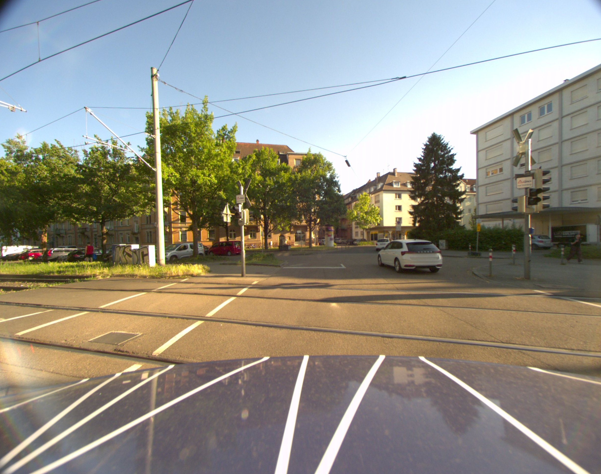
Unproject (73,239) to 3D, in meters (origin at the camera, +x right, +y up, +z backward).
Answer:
(-55.11, -0.61, -56.22)

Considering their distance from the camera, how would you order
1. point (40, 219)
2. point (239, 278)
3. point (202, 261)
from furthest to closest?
1. point (40, 219)
2. point (202, 261)
3. point (239, 278)

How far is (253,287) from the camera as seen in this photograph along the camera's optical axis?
26.2 ft

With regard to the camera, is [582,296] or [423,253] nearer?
[582,296]

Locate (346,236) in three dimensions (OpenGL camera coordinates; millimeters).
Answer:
(15257, 217, -72964)

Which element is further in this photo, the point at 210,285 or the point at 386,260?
the point at 386,260

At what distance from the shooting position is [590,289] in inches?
248

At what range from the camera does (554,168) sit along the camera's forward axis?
27.2m

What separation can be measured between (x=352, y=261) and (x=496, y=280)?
956cm

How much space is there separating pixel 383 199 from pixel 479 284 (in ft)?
150

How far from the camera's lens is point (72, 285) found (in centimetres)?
990

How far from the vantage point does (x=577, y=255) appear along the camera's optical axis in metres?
12.2

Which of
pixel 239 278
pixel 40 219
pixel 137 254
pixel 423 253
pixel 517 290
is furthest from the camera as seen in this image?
pixel 40 219

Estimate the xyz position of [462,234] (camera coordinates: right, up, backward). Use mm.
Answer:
(17065, 288, -23121)

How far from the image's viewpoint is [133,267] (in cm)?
1197

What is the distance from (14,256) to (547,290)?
162 ft

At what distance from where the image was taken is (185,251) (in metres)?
20.0

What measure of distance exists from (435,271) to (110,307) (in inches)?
416

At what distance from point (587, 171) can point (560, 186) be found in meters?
2.52

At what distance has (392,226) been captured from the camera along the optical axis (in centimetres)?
5083

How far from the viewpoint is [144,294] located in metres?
7.50

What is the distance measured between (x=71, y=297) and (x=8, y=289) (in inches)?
254
